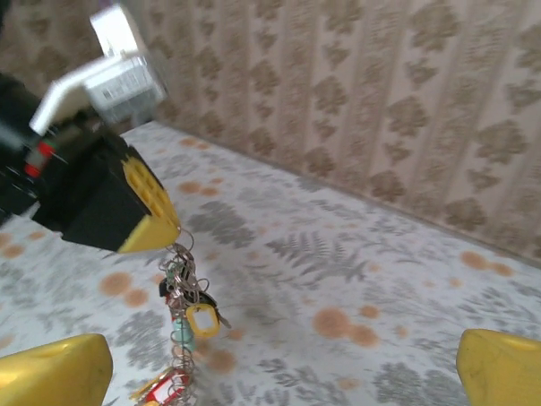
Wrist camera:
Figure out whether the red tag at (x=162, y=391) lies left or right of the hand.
left
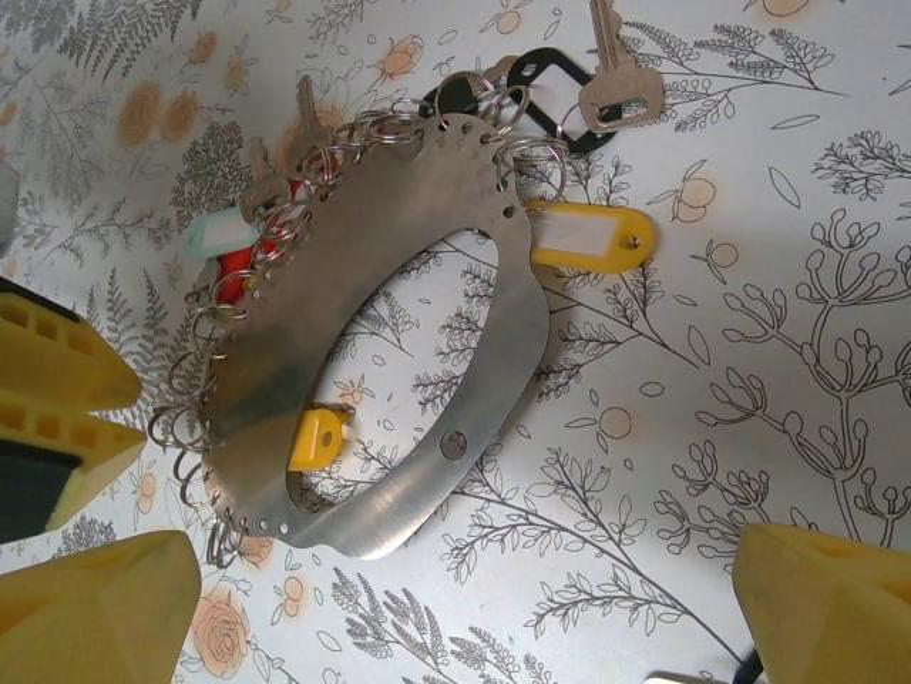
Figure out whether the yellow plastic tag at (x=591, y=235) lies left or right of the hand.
right
